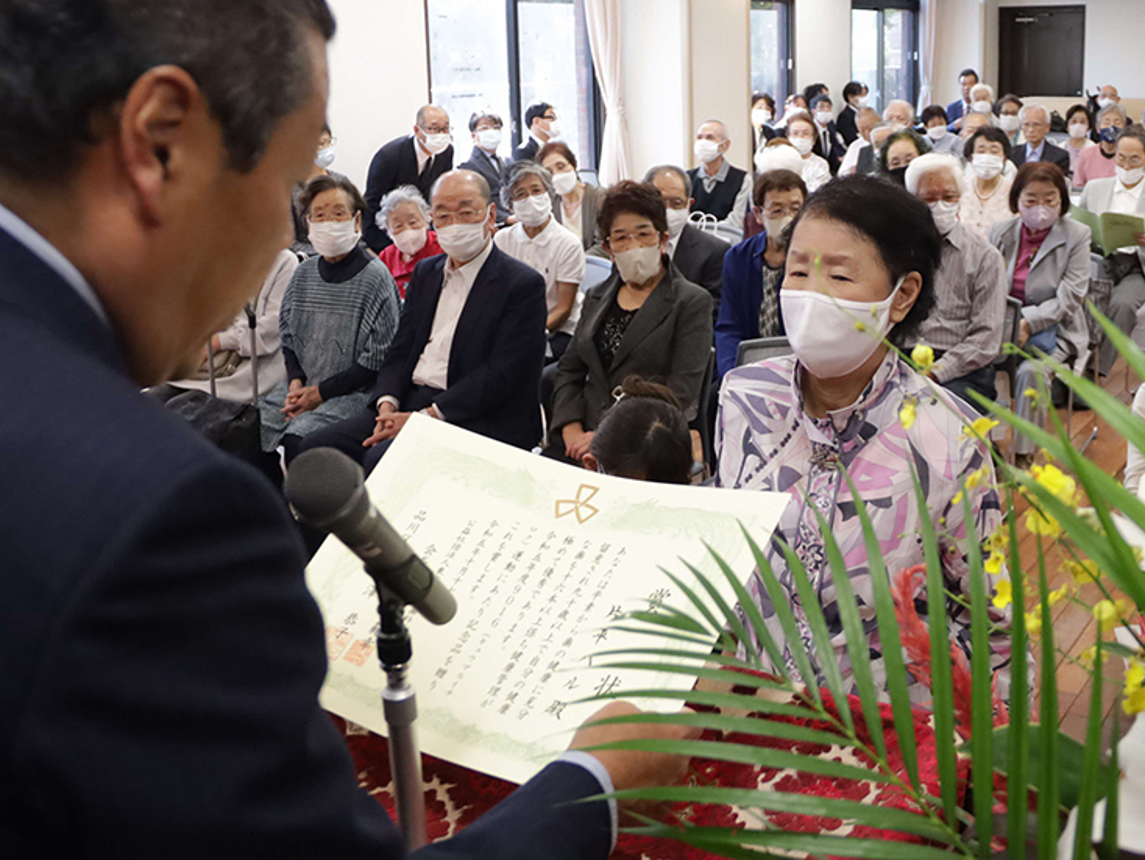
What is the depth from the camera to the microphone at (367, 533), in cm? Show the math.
Opposite edges: (295, 457), (454, 616)
True size across the line of sight ≈ 16.1 cm
Size in pixels = sqrt((454 - 295)^2 + (616 - 457)^2) = 225 px
Focal length ≈ 1210 px
Distance = focal length * true size / size in pixels = 1210 * 16.1 / 225 = 86.6 cm
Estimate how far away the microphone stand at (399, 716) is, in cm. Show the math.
Opposite edges: (388, 589), (413, 850)
True size across the line of sight ≈ 20.7 cm
Size in pixels = sqrt((413 - 388)^2 + (850 - 589)^2) = 262 px
Distance = focal length * true size / size in pixels = 1210 * 20.7 / 262 = 95.6 cm
